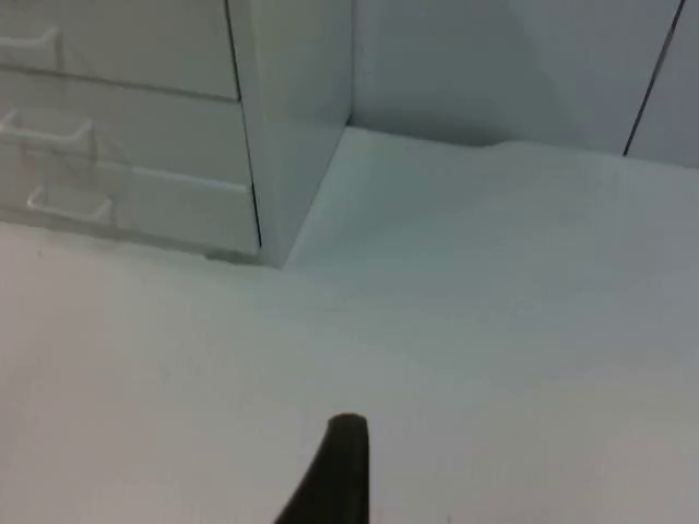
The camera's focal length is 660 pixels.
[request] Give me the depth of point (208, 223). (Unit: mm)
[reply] 552 millimetres
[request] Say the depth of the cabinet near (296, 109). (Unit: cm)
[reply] 53.3 centimetres
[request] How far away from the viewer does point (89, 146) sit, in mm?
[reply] 518 millimetres
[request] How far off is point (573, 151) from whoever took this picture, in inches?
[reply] 28.1 inches
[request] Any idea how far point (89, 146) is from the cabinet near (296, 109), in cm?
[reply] 16.3 centimetres
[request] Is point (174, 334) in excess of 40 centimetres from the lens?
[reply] yes
